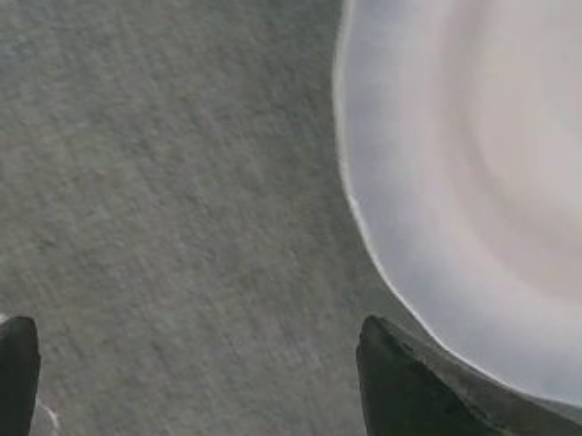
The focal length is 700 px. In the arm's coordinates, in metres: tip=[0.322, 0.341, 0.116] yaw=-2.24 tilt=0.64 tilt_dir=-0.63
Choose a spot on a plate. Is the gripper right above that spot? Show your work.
Plate: at (552, 59)
Going straight down, the gripper lands at: (204, 223)
Gap right in the picture ≈ 0.116 m
Gap up in the picture ≈ 0.058 m
Picture right, in the arm's axes = (cos(yaw), sin(yaw)) = (cos(-2.24), sin(-2.24)) = (-0.620, -0.784)
Picture up, in the arm's axes = (-sin(yaw), cos(yaw)) = (0.784, -0.620)
Move = gap right × picture right + gap up × picture up = 0.116 × (-0.620, -0.784) + 0.058 × (0.784, -0.620) = (-0.026, -0.127) m
Target = tip + move = (0.322, 0.341) + (-0.026, -0.127) = (0.296, 0.214) m
Distance to move = √((-0.026)² + (-0.127)²) = 0.130 m
Lined up (within 0.02 m)? 0.130 ≥ 0.02, so no
